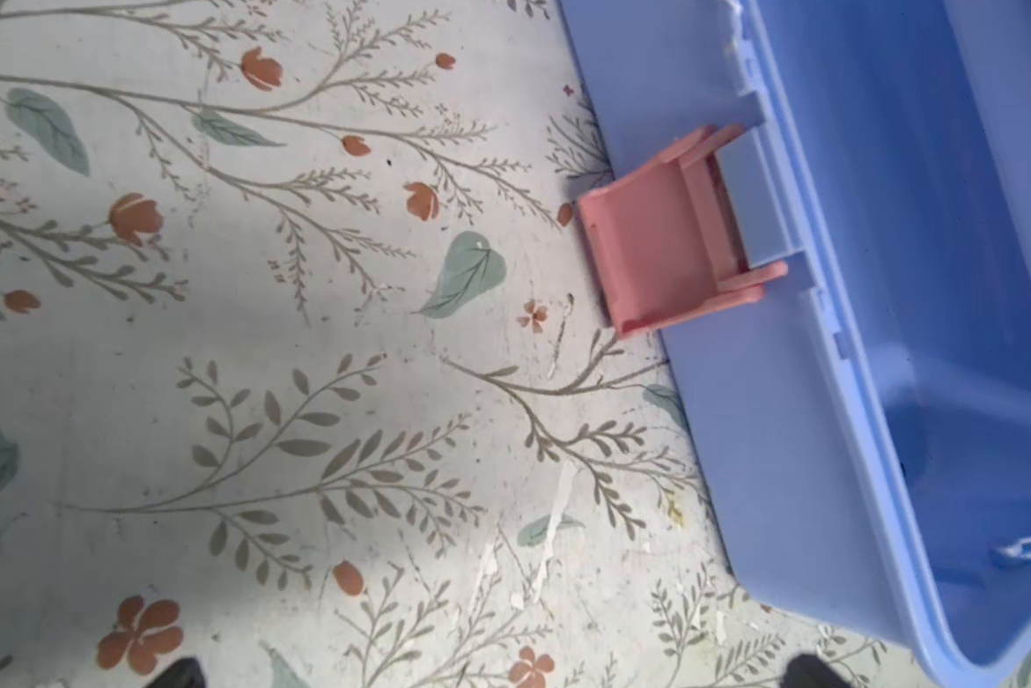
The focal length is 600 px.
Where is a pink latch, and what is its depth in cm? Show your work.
Pixel: (659, 221)
Edges: (656, 156), (706, 313)
Apparent size = sqrt((706 - 656)^2 + (313 - 156)^2) = 165 px
Physical size: about 4.8 cm
Depth = focal length * physical size / apparent size = 600 * 4.8 / 165 = 17.5 cm
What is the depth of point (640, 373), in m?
0.212
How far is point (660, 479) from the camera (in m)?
0.209
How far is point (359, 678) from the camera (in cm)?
15.7
